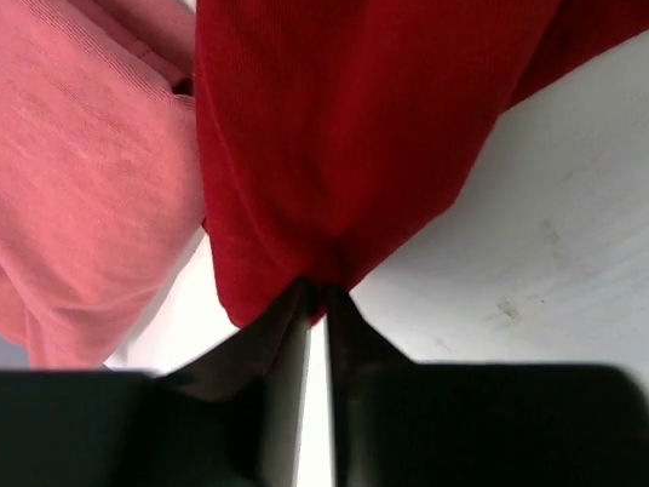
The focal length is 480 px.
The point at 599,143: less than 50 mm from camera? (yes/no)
no
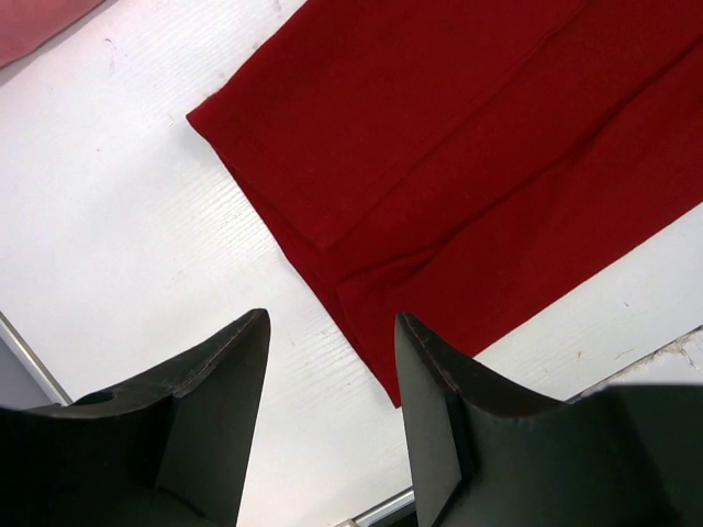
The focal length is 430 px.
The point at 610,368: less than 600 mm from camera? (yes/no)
yes
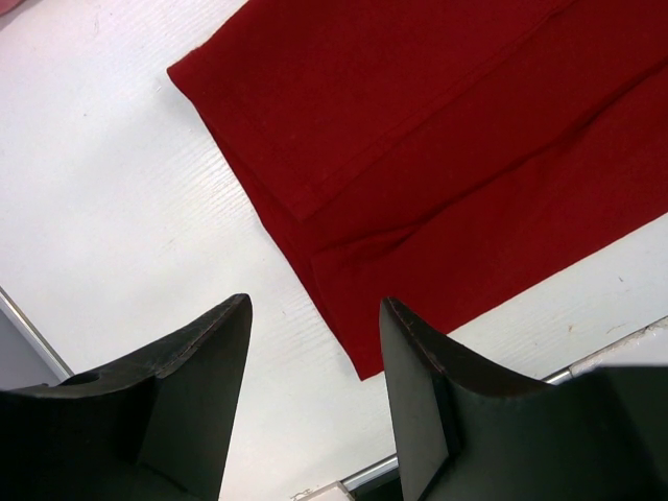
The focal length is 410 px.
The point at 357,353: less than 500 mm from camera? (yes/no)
yes
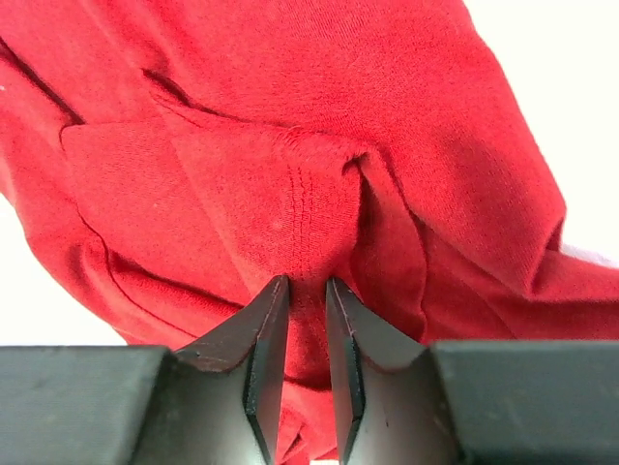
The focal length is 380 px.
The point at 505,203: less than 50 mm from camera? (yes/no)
no
